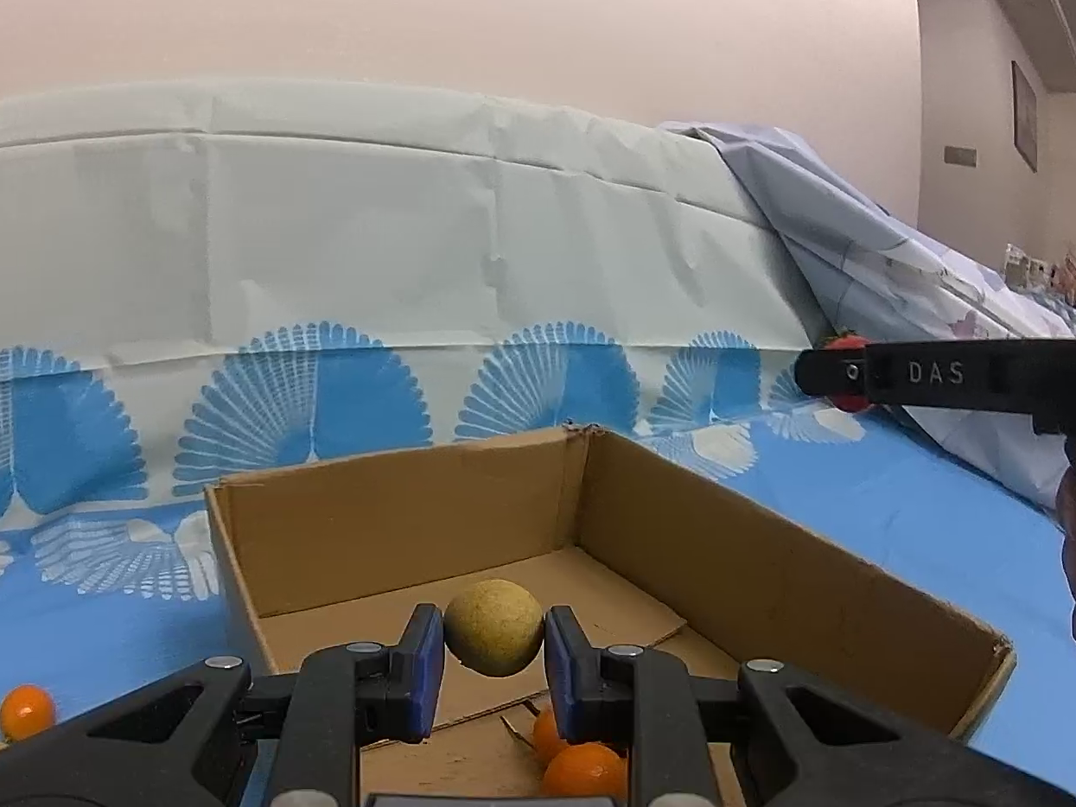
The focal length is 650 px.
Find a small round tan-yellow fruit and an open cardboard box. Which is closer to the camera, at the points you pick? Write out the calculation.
Small round tan-yellow fruit: at (493, 626), depth ≈ 13.6 cm
Open cardboard box: at (774, 562), depth ≈ 35.9 cm
Comparison: 13.6 < 35.9
Closer to the camera: small round tan-yellow fruit
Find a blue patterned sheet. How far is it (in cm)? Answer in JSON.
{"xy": [83, 647], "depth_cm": 37.8}
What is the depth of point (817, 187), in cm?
87.7
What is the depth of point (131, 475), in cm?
52.9
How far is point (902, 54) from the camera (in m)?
1.408
